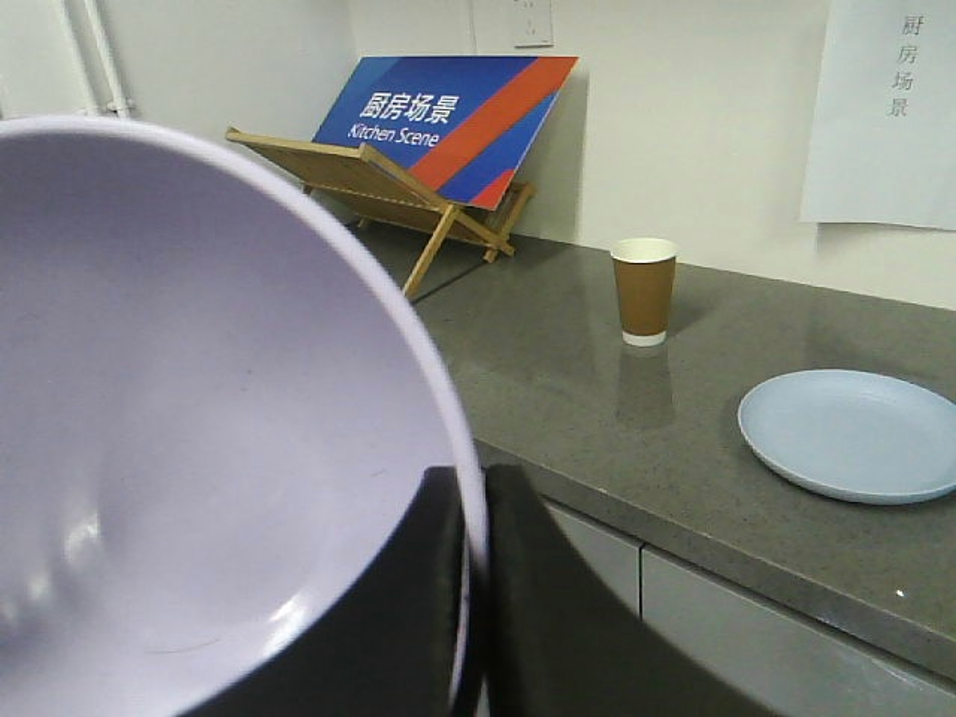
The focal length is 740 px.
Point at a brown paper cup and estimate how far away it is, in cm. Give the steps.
Position in the image: (646, 262)
Edge pixels: (643, 238), (643, 345)
Size in pixels = 345 - 238 = 107 px
Real size ≈ 14.7 cm
Depth = focal length · real size / size in pixels = 740 · 14.7 / 107 = 101.7 cm
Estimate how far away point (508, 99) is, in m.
1.255
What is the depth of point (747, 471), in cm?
74.9
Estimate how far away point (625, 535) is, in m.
0.765
